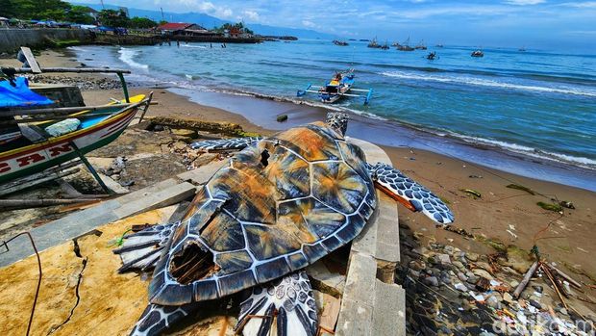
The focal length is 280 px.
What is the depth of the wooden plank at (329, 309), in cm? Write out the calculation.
Edge pixels: (329, 294), (330, 332)
Physical span ≈ 37.6 cm
Span in pixels = √((330 - 329)² + (332 - 294)²) = 38 px
Distance from the camera = focal length · physical span / span in pixels = 280 · 37.6 / 38 = 277.1 cm
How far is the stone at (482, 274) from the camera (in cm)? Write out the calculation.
Edge pixels: (472, 270), (494, 278)
Physical span ≈ 39.6 cm
Span in pixels = √((494 - 472)² + (278 - 270)²) = 23 px
Distance from the camera = focal length · physical span / span in pixels = 280 · 39.6 / 23 = 482.1 cm
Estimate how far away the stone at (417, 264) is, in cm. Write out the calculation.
Edge pixels: (409, 265), (426, 265)
Physical span ≈ 28.6 cm
Span in pixels = 426 - 409 = 17 px
Distance from the camera = focal length · physical span / span in pixels = 280 · 28.6 / 17 = 471.1 cm
